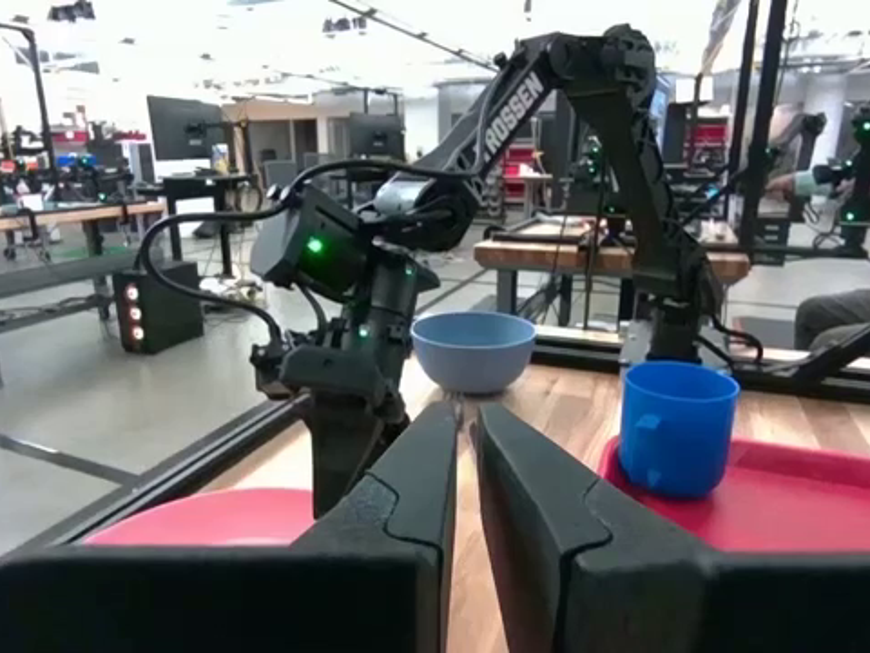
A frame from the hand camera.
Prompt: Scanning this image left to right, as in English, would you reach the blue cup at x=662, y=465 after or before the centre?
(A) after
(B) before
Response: A

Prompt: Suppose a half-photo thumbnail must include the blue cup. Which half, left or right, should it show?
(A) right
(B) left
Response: A

